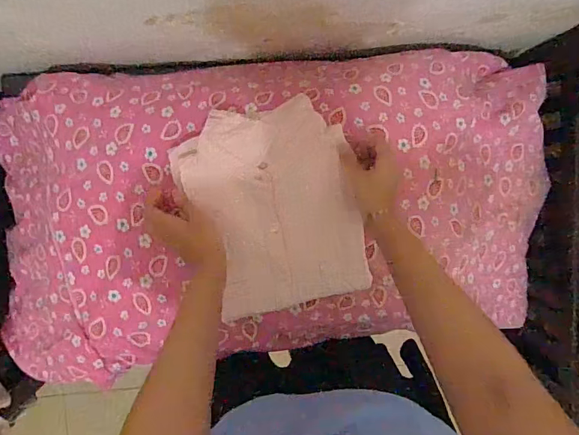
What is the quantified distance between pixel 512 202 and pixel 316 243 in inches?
14.31

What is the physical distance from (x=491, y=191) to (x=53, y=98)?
2.243 feet

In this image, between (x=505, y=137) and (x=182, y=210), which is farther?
(x=505, y=137)

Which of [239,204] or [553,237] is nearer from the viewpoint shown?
[239,204]

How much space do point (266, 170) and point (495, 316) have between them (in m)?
0.48

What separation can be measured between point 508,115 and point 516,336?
43.2 centimetres

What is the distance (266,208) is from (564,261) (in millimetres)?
564

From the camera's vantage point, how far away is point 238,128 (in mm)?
558

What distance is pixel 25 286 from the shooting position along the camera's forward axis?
0.70m

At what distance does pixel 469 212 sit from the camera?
2.137 feet

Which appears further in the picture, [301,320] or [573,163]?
[573,163]

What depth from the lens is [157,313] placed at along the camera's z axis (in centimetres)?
60.7

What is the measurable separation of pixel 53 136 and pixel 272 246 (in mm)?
359

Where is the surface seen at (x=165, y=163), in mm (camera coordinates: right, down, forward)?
(-168, -74, 588)

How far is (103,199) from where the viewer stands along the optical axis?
0.60 metres

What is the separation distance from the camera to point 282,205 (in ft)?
1.85

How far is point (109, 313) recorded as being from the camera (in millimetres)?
602

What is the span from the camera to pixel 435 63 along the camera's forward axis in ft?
2.16

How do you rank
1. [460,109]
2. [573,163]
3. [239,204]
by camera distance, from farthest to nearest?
[573,163]
[460,109]
[239,204]

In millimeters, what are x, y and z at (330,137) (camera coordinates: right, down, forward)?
(53, -103, 562)

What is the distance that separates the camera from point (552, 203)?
2.538 ft

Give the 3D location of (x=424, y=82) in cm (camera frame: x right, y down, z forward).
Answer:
(19.5, -19.6, 62.8)

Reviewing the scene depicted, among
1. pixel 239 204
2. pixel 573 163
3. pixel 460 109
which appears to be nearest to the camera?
pixel 239 204
